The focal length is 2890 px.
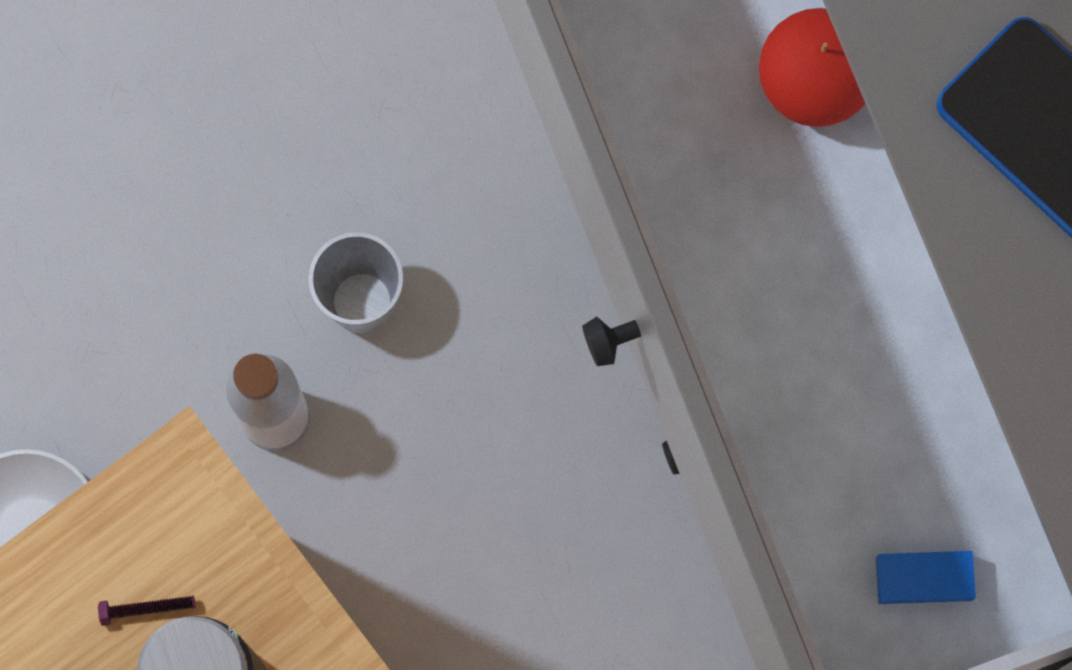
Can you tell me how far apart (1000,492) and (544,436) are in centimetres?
56.8

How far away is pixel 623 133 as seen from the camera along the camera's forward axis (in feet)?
5.468

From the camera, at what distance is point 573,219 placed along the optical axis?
2.164 meters

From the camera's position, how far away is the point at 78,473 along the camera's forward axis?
2.096m

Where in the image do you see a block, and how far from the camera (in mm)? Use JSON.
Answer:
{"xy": [925, 577], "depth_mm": 1597}

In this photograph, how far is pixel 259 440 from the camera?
6.862 ft

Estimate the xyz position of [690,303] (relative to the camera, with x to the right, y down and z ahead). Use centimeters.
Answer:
(8.8, -1.8, 164.5)

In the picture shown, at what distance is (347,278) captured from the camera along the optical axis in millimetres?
2150

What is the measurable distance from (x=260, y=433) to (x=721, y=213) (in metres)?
0.520

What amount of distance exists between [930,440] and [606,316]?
0.553 metres

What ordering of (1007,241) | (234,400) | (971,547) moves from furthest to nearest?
(234,400), (971,547), (1007,241)

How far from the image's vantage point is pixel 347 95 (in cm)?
218.6

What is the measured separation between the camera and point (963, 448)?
1626 mm

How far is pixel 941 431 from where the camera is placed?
64.09 inches

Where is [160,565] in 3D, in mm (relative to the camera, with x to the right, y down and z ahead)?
(-216, 132, 1659)

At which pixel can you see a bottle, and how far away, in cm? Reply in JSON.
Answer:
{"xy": [268, 402], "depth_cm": 199.9}

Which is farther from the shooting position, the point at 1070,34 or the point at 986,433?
the point at 986,433

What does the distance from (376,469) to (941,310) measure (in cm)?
60.3

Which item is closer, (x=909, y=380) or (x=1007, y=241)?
(x=1007, y=241)
